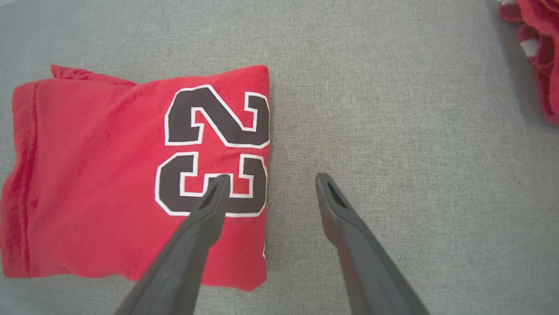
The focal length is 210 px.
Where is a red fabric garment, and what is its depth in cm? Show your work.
Position in the image: (117, 154)
Opposite edges: (131, 279), (137, 84)
Size in the image = sqrt((137 - 131)^2 + (279 - 84)^2) = 195 px
Real size ≈ 14.8 cm
Depth = focal length * real size / size in the image = 210 * 14.8 / 195 = 15.9 cm
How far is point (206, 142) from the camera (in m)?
0.150
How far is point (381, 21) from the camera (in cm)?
19.7
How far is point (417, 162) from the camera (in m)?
0.163
